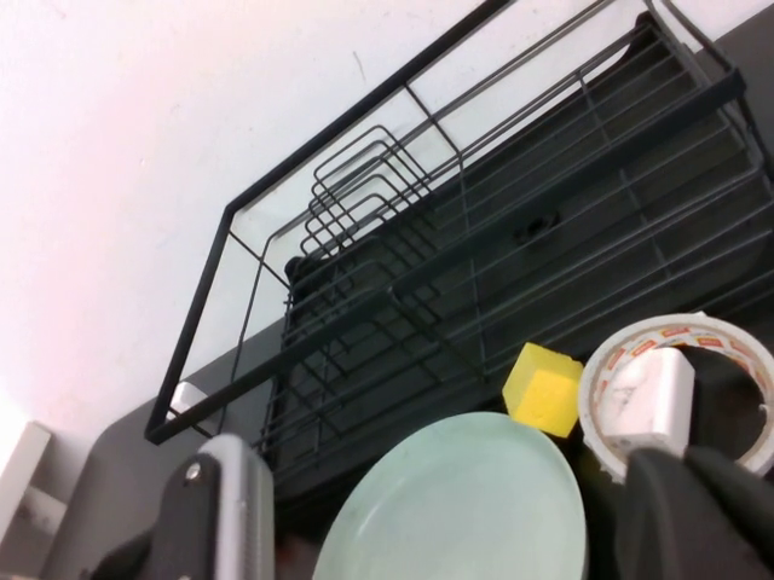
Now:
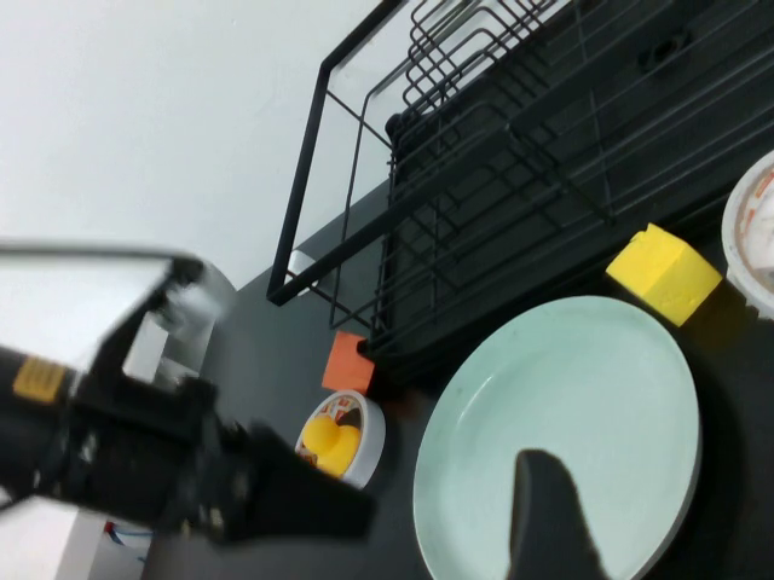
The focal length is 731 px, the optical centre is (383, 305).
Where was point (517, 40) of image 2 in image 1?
[406, 204]
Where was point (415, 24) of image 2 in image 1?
[317, 181]
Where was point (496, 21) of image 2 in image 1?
[388, 186]
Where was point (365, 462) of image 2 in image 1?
out of view
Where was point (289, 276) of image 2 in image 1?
[171, 413]
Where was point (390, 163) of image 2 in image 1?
[286, 303]
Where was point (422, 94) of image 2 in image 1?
[320, 245]
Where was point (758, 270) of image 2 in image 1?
[610, 437]
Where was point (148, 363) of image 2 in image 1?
[13, 491]
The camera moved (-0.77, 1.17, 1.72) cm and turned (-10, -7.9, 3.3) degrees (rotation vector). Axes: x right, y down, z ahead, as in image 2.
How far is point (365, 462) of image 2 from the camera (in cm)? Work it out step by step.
Match in image 1: out of view, so can't triangulate
Depth ~ 53.5 cm
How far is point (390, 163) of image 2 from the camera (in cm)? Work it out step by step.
Match in image 1: (286, 303)
Lens distortion: small
With the camera's turn undone = (286, 303) rotated by (10, 7.9, -3.3) degrees = (383, 177)
Parallax in y = 177 - 163 = 14 px
Pixels from centre = 177 - 305 = -128 px
Depth = (focal length * move down - pixels from centre * move ahead) / parallax = (731 * 1.17 - (-128) * 1.72) / 14 = (855.27 - (-220.16)) / 14 = 1075.43 / 14 = 76.8 cm
